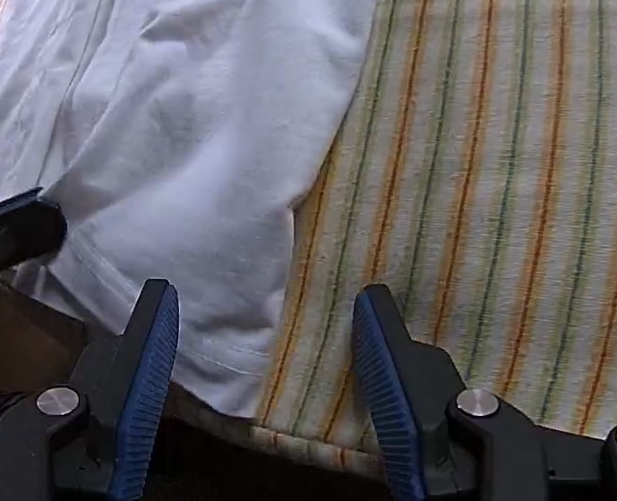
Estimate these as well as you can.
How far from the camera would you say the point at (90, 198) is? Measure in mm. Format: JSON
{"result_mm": 178}
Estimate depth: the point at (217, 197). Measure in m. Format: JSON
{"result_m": 0.152}
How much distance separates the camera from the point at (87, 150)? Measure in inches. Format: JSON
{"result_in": 7.2}
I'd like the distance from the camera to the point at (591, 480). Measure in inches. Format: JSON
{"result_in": 2.8}
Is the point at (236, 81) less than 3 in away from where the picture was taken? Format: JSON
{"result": false}
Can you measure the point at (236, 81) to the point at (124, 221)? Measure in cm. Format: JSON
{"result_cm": 5.7}
